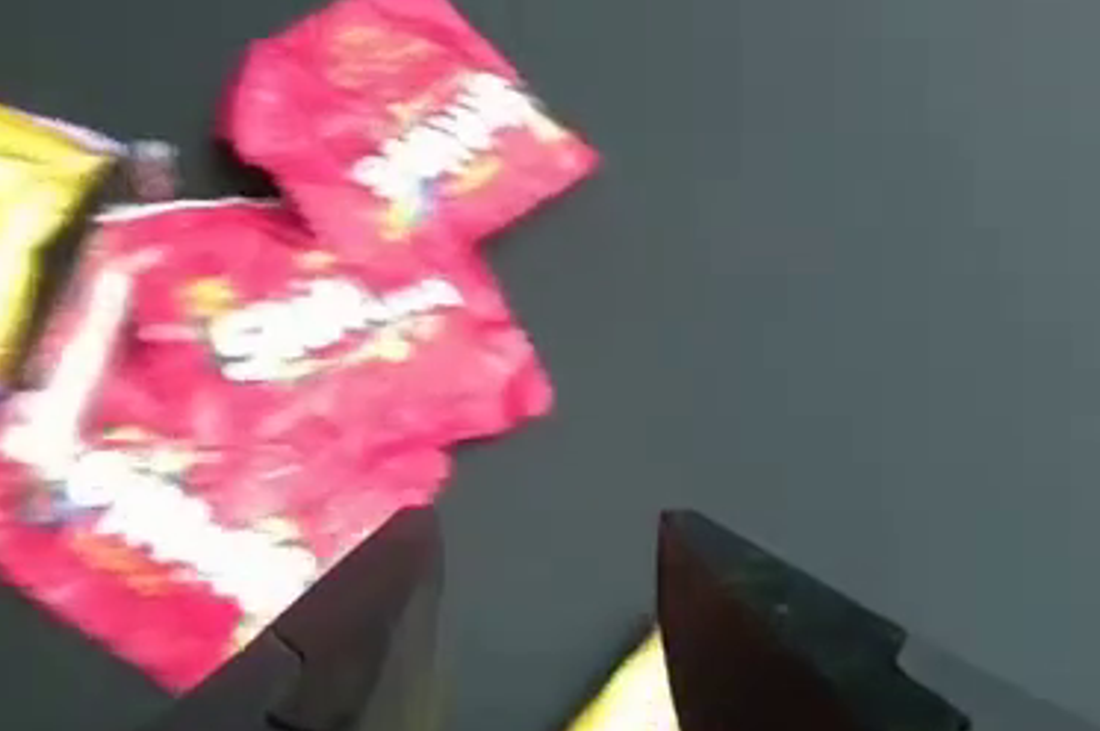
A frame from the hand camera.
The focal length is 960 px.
| the red packet located at column 402, row 134 grasp width | 71 mm |
